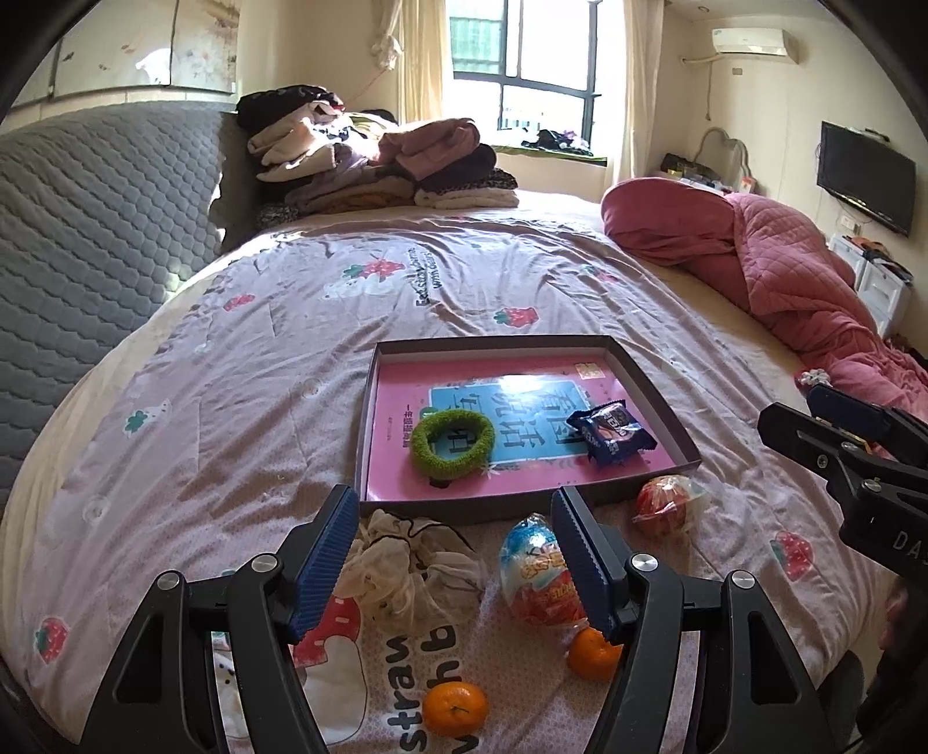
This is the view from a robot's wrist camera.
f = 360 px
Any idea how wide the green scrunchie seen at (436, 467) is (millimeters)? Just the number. 70
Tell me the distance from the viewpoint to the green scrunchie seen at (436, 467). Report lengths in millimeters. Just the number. 286
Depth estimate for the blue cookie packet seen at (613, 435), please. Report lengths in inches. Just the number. 11.8
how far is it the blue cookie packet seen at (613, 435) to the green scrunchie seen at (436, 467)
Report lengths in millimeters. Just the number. 160
